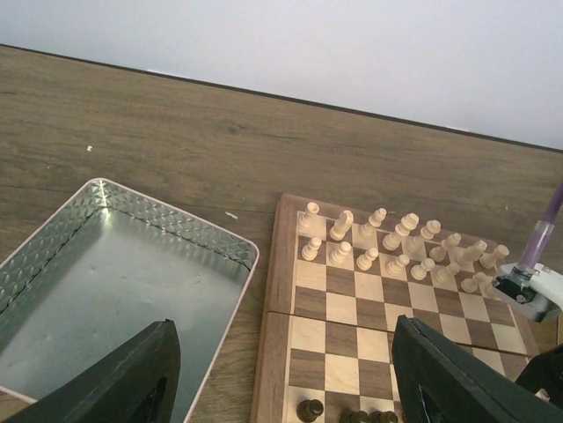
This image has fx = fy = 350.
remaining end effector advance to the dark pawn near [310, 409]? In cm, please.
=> 9.3 centimetres
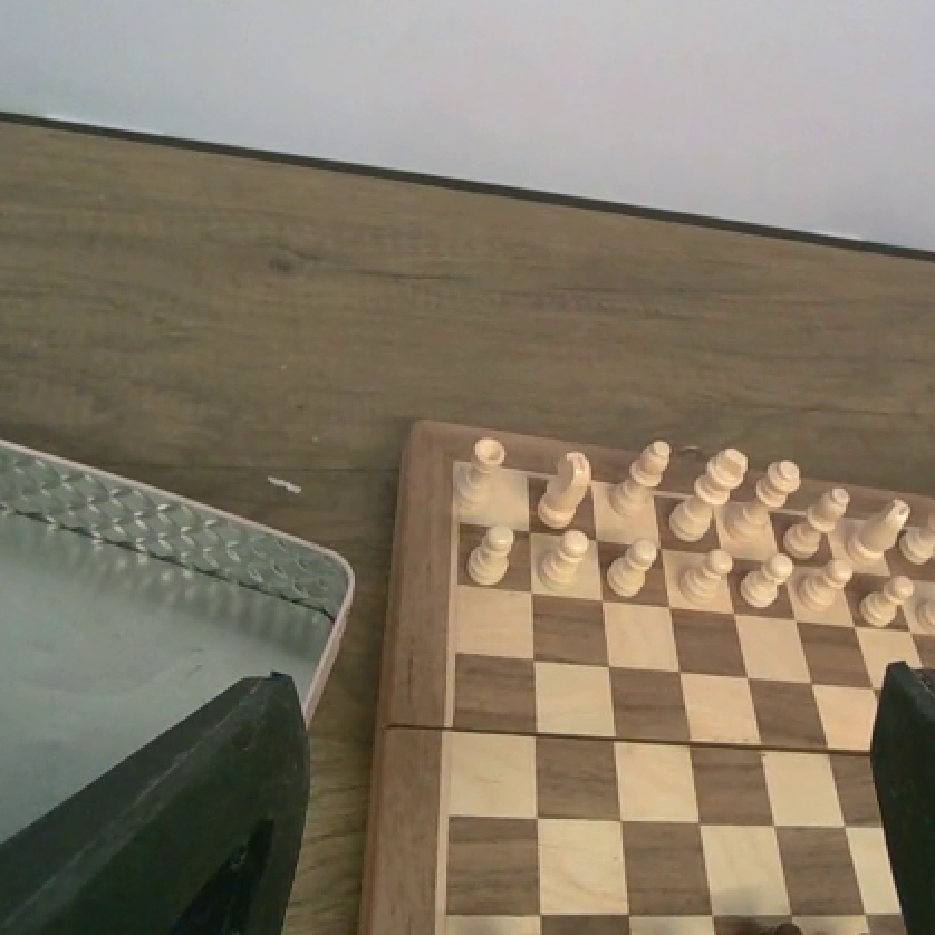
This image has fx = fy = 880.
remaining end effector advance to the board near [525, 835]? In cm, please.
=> 13.4 centimetres
